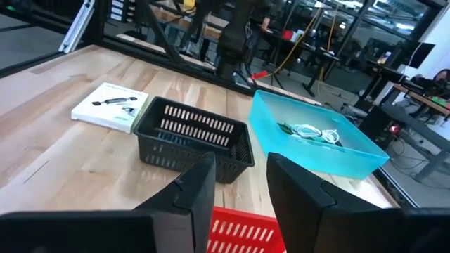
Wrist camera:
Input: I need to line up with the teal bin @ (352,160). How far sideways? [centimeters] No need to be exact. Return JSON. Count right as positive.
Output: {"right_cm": 23}
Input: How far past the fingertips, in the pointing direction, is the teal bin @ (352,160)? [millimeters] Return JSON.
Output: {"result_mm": 286}
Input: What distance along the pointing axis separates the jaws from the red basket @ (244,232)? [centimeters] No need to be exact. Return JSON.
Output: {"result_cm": 7}
